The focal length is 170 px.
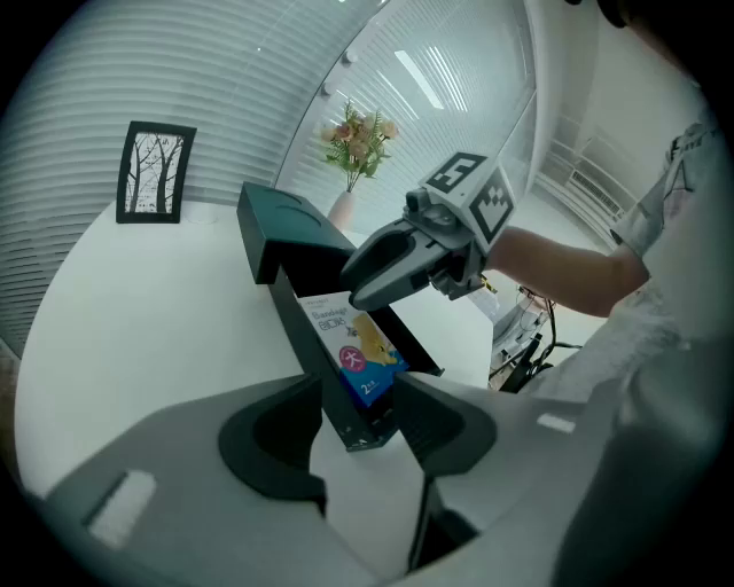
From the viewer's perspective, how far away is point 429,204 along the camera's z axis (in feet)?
0.541

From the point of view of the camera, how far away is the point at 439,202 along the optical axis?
154 mm

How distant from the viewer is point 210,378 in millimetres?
103

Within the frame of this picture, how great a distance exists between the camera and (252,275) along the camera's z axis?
208 mm

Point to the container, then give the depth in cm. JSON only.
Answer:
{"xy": [302, 343], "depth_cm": 15.2}

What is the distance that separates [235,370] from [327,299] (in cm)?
12.7

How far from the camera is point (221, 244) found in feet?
0.718

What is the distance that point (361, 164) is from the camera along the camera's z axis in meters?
0.344

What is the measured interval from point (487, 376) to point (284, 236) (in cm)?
49.1

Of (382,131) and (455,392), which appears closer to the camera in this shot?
(455,392)

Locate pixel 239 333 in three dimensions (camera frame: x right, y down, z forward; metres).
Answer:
(-0.122, 0.044, 0.147)

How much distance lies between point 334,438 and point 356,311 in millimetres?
146

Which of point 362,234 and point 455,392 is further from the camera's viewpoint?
point 362,234

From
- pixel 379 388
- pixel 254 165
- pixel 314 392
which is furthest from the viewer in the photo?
pixel 254 165

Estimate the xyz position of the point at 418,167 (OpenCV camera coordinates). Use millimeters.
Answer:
(219, -482, 587)

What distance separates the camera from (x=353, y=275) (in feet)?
0.673

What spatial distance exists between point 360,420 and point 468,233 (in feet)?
0.571

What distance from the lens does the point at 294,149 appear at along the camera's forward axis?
12.40 inches
